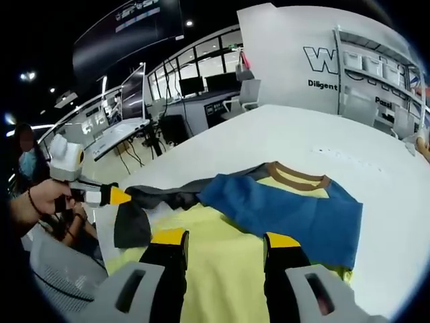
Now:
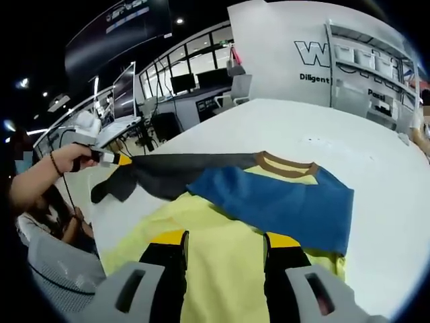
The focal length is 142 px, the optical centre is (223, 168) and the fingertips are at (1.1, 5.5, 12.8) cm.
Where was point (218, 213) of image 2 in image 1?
[230, 226]
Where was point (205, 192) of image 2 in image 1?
[217, 202]
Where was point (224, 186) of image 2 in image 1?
[236, 198]
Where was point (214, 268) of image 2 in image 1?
[224, 279]
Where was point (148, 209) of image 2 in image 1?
[158, 218]
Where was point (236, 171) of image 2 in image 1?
[249, 182]
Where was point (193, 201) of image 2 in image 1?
[205, 212]
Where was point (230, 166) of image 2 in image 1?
[242, 176]
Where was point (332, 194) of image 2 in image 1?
[342, 207]
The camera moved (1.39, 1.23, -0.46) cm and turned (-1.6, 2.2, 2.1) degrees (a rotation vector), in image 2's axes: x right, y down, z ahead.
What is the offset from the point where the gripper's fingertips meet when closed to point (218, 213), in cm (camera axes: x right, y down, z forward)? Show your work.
Same point in image 1: (230, 226)
Lens distortion: small
Without the rotation = (230, 226) rotated by (1.6, -2.2, -2.1) degrees = (227, 221)
Parallax in x = 227 - 218 = 9 px, too small to triangulate
Depth ≈ 22.6 cm
Right of the camera ≈ -0.8 cm
Down from the camera ≈ 7.4 cm
Offset = (right, down, depth) - fingertips = (-0.8, 7.4, 22.6) - (1.1, 5.5, 12.8) = (-1.9, 1.9, 9.8) cm
Between the fingers? no
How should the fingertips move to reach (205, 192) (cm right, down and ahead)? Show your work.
Same point in image 1: (217, 202)
Lens distortion: small
Without the rotation = (217, 202) rotated by (1.6, -2.2, -2.1) degrees = (213, 198)
Parallax in x = 213 - 205 = 8 px, too small to triangulate
Depth ≈ 25.3 cm
Right of the camera = (x - centre x) * depth / focal length = (205 - 223) * 25.3 / 142 = -3.2 cm
Down from the camera = (y - centre y) * depth / focal length = (192 - 168) * 25.3 / 142 = 4.3 cm
Offset = (right, down, depth) - fingertips = (-3.2, 4.3, 25.3) - (1.1, 5.5, 12.8) = (-4.3, -1.2, 12.5) cm
Between the fingers? no
